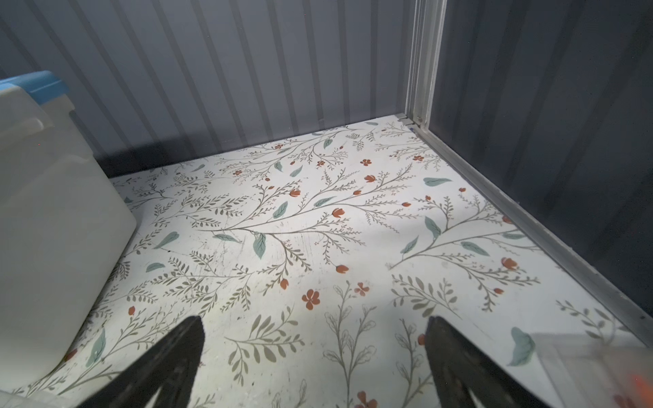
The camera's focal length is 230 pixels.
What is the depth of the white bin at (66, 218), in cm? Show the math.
True size: about 22.9 cm
Opposite edges: (68, 98), (68, 348)
Size in pixels = 348 - 98 = 250 px
Depth = focal length * true size / size in pixels = 230 * 22.9 / 250 = 21.1 cm
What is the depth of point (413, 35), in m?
0.412
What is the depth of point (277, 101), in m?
0.452
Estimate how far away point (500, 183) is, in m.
0.323
